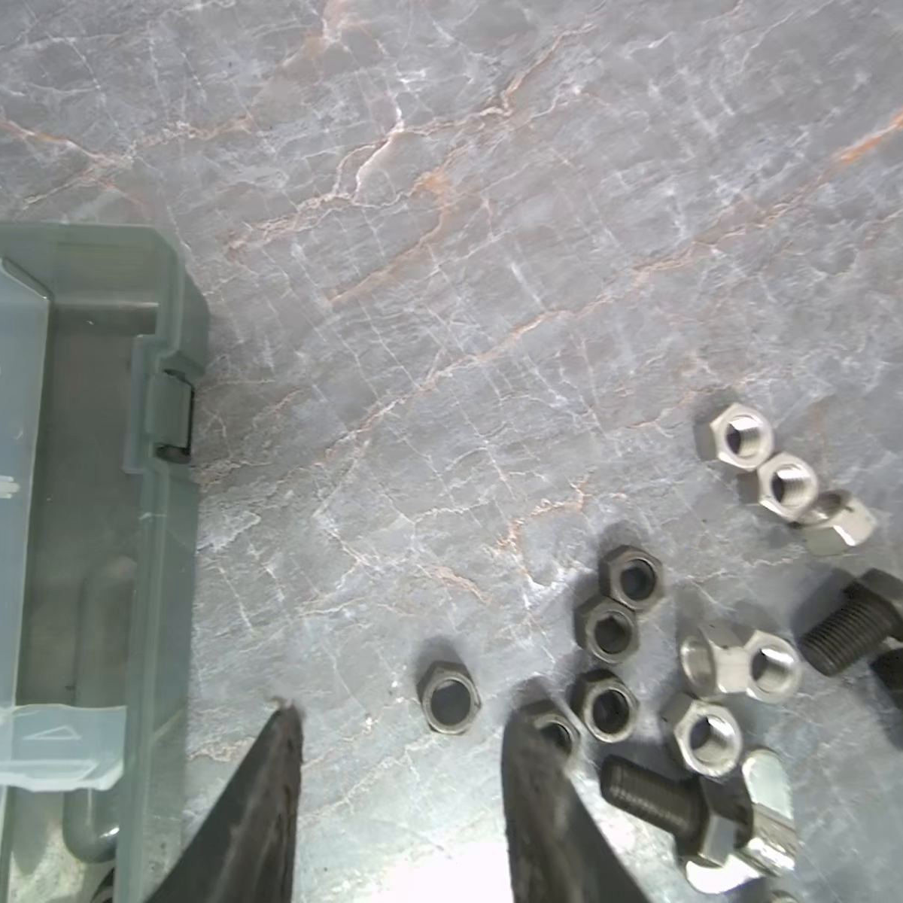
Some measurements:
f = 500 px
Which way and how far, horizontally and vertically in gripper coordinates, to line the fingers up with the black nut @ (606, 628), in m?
0.080 metres right and 0.056 metres down.

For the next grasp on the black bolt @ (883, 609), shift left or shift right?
Right.

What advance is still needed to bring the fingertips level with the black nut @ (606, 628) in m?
0.079 metres.

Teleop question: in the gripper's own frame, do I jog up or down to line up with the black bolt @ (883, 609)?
Down.

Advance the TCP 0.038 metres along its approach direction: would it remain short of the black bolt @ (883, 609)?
Yes.

